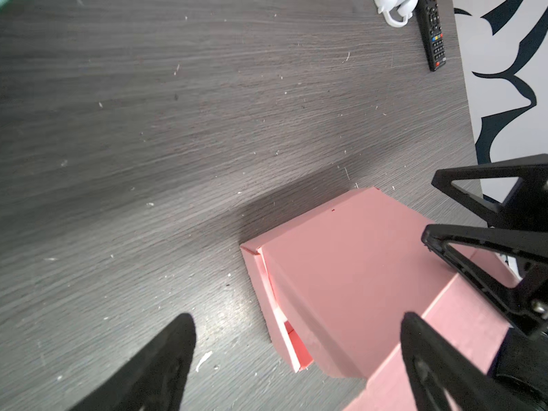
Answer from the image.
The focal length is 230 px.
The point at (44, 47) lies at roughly 15.5 centimeters from the camera.
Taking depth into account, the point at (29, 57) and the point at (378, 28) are 36.8 centimeters apart.
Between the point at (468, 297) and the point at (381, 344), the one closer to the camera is the point at (381, 344).
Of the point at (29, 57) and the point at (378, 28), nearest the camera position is the point at (29, 57).
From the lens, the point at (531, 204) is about 16.6 centimeters away.
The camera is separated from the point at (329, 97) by 26.4 centimeters.
